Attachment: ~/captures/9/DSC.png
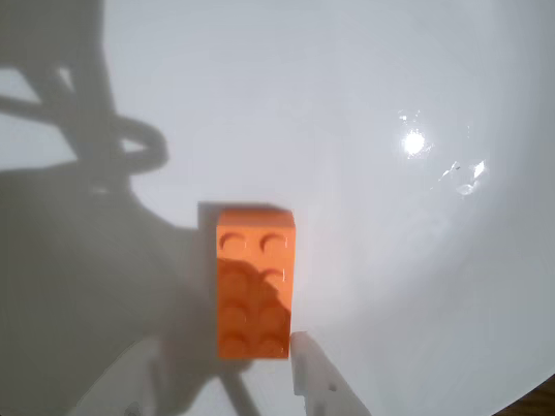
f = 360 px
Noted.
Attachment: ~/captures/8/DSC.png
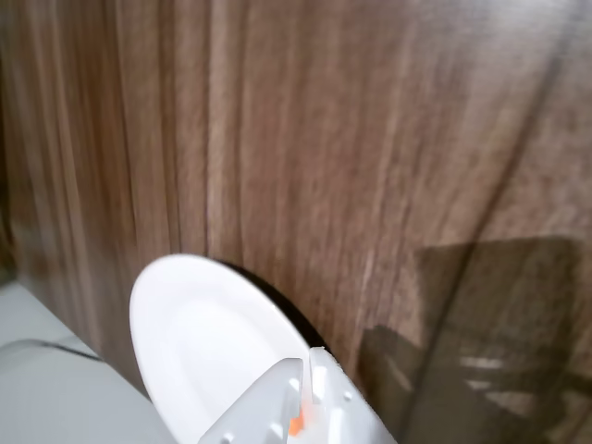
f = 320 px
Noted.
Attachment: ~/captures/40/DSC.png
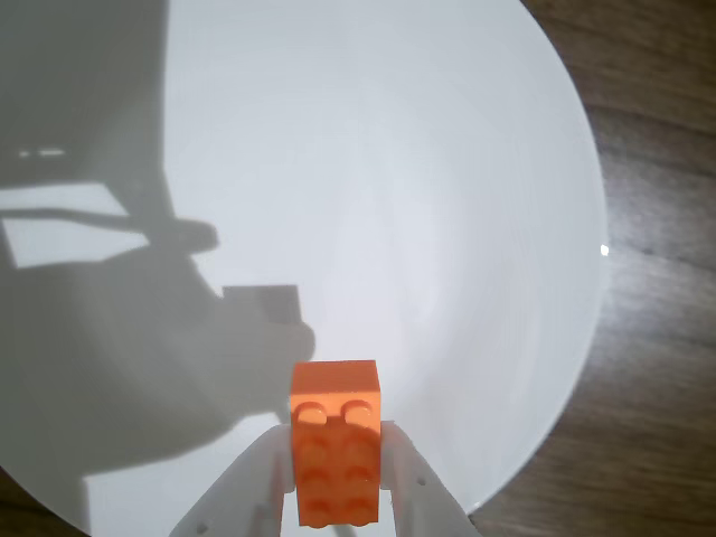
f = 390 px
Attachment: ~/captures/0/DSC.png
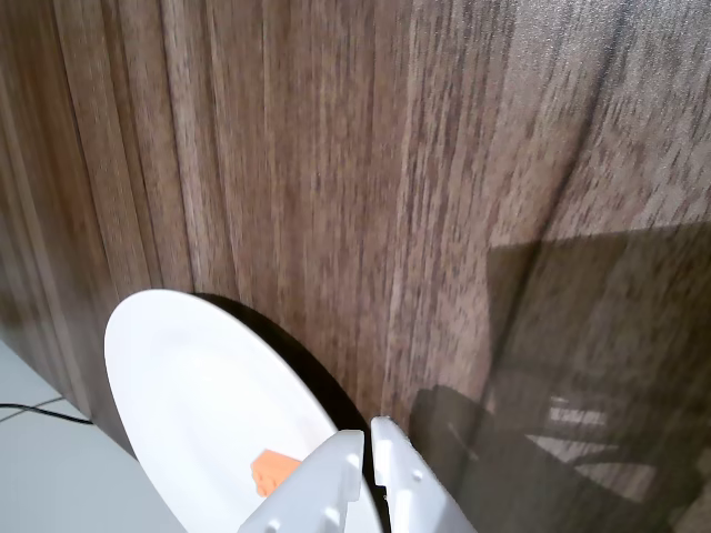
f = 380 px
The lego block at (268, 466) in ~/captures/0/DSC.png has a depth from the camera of 17.2 cm.
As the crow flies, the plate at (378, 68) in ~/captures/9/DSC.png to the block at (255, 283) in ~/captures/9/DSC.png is 5.7 cm.
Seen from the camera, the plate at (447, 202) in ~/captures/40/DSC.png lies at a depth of 11.0 cm.
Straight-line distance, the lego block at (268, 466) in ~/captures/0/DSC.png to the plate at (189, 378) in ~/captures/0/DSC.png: 5.9 cm.
